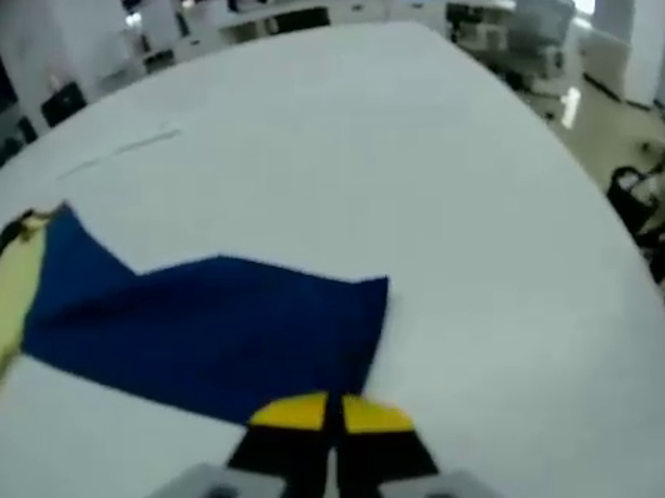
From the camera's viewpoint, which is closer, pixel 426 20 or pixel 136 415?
pixel 136 415

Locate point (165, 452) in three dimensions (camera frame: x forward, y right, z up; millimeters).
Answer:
(118, -85, -105)

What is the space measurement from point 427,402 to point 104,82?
10.413ft

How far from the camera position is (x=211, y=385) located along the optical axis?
0.132m

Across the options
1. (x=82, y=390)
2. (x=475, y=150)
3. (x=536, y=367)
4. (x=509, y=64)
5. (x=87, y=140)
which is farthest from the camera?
(x=509, y=64)

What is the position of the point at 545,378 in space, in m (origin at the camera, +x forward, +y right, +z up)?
(0.117, 0.104, -0.063)

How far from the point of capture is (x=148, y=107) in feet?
1.704

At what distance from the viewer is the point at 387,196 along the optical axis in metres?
0.216

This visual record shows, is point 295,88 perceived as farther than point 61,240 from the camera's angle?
Yes

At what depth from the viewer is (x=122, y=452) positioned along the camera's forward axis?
11.7 cm

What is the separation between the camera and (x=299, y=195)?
0.232 m

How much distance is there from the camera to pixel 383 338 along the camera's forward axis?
147mm

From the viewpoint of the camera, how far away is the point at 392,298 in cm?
16.3

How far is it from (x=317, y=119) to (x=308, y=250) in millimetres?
185

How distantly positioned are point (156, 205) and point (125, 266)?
0.074m

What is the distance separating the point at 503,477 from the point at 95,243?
13.84 inches

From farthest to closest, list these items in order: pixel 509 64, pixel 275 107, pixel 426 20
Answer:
pixel 426 20 > pixel 509 64 > pixel 275 107

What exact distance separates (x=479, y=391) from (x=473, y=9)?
307.7cm

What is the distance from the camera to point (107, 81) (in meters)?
1.975

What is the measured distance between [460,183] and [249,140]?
0.706 ft

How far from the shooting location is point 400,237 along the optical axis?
0.190 metres

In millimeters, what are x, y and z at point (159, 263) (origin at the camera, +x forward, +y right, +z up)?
(207, -128, -11)

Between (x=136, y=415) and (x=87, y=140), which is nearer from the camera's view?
(x=136, y=415)
